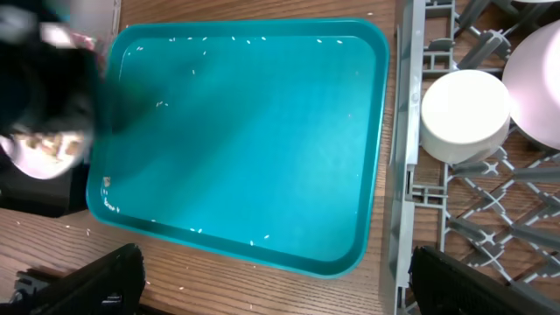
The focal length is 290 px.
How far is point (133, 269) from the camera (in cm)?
8.9
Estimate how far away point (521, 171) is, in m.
0.265
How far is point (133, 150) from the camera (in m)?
0.425
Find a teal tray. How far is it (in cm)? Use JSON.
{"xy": [262, 131], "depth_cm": 36.5}
